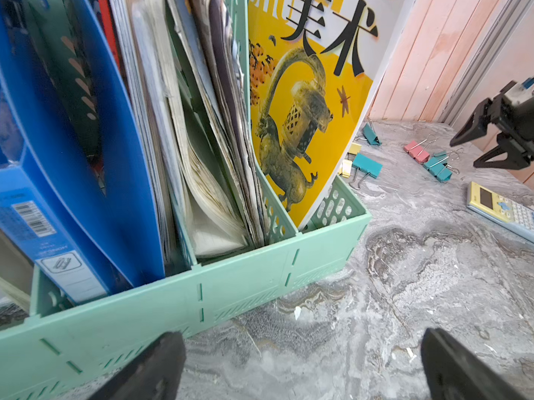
How far the fingers are from the mint-green file holder at (11, 366)? No need to be exact.
=> 165mm, roughly.
